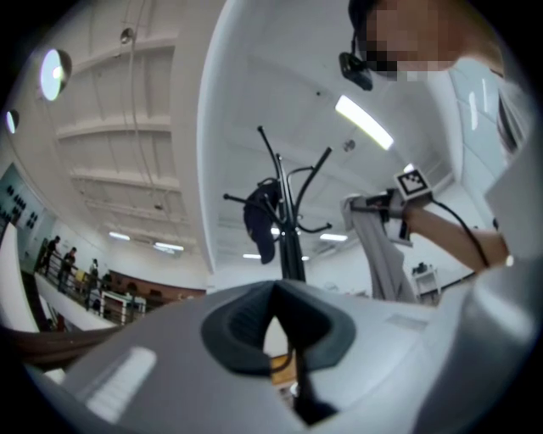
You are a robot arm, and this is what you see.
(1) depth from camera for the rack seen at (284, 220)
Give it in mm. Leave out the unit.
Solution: 338
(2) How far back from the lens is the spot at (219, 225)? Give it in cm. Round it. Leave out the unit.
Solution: 416
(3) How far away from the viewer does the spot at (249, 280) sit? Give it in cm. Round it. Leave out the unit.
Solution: 561
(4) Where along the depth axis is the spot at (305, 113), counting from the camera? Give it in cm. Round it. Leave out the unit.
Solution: 189
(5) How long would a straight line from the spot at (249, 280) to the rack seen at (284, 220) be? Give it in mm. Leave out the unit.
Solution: 6162
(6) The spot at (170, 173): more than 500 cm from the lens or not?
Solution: no
